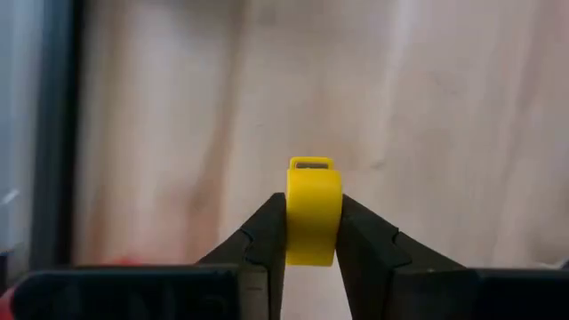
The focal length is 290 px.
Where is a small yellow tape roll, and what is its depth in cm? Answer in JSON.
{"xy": [313, 177], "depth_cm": 9.0}
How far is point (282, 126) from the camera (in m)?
0.166
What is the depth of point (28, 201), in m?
0.174
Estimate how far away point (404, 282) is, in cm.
5.4
